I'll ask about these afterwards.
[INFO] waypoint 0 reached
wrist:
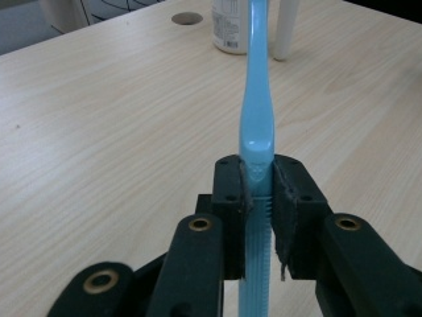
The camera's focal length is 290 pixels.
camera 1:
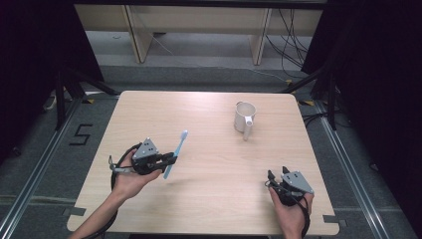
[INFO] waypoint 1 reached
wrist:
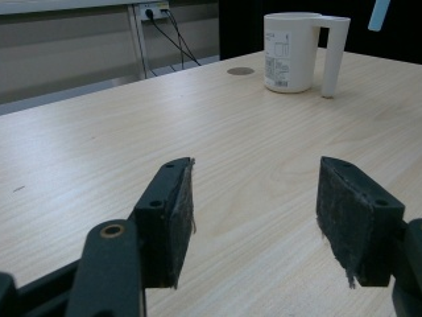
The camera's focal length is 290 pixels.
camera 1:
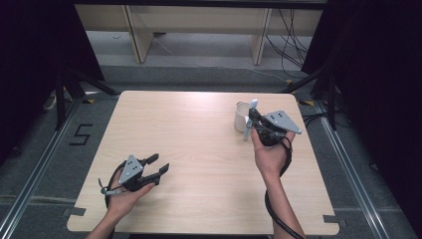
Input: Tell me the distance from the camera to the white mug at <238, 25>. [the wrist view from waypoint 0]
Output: 33.9 cm.
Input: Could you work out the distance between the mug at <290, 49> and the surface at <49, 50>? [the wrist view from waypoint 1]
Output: 129.6 cm.
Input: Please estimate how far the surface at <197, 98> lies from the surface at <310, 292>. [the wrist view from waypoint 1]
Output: 30.5 cm.
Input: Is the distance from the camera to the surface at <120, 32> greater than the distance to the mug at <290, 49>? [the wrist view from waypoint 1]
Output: Yes.
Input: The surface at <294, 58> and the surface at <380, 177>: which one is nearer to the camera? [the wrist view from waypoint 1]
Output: The surface at <380, 177>.
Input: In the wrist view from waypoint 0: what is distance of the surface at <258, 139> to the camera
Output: 9.3 cm.
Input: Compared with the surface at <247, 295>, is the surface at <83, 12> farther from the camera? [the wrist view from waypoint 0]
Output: Yes.
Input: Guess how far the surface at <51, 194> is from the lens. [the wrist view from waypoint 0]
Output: 23.3 cm.
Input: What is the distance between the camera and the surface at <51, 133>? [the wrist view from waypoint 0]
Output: 27.9 cm.
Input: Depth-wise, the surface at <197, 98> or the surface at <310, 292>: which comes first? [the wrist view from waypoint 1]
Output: The surface at <310, 292>.
